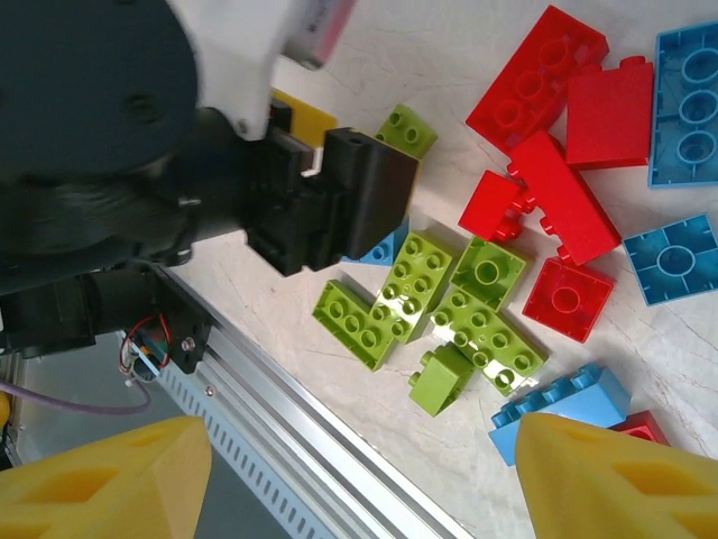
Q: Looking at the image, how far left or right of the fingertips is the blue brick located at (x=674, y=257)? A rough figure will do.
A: 14 cm to the right
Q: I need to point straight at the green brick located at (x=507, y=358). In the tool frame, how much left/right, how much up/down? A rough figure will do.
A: 8 cm to the right and 8 cm down
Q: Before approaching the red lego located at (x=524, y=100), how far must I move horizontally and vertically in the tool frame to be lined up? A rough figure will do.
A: 8 cm to the right and 5 cm up
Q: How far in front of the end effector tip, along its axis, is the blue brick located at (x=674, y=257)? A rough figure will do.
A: Roughly 10 cm
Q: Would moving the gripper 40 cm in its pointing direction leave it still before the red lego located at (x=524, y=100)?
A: No
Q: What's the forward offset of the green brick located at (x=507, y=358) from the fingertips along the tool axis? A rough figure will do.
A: Roughly 13 cm
